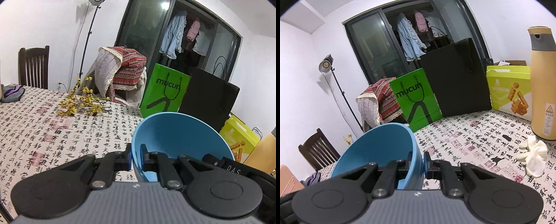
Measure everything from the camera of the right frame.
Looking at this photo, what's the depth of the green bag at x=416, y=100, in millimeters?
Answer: That's 600 millimeters.
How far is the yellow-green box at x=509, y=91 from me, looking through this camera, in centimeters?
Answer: The depth is 38.1 centimeters.
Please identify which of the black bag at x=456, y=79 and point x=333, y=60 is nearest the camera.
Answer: The black bag at x=456, y=79 is closer to the camera.
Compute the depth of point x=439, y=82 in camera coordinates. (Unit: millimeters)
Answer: 566 millimeters.
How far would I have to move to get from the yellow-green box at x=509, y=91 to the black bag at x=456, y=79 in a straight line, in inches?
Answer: 9.4 inches or so.
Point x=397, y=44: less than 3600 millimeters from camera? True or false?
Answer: True.
